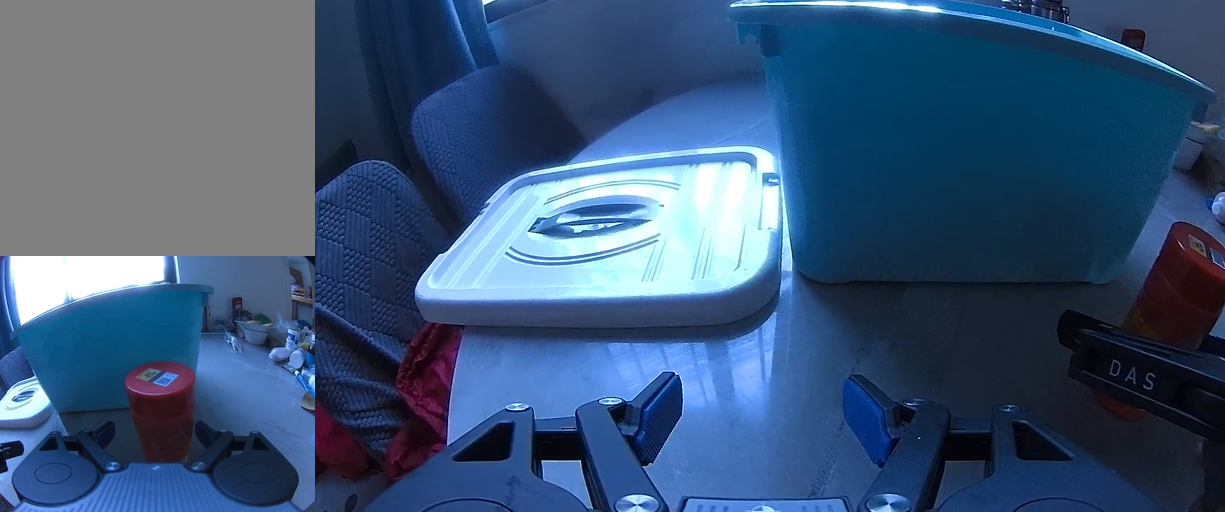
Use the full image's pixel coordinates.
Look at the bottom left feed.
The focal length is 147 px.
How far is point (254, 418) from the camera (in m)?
0.178
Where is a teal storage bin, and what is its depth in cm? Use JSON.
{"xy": [114, 350], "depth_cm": 16.2}
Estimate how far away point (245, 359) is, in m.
0.353
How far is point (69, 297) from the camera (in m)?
0.689
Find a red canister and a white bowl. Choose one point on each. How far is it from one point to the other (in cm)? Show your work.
Red canister: at (160, 413), depth ~ 8.2 cm
White bowl: at (256, 335), depth ~ 43.5 cm
Offset in the image plane ~ 43.1 cm
Depth offset = 43.5 - 8.2 = 35.3 cm
Total distance = sqrt(offset in the image plane**2 + depth offset**2) = sqrt(43.1**2 + 35.3**2) = 55.7 cm
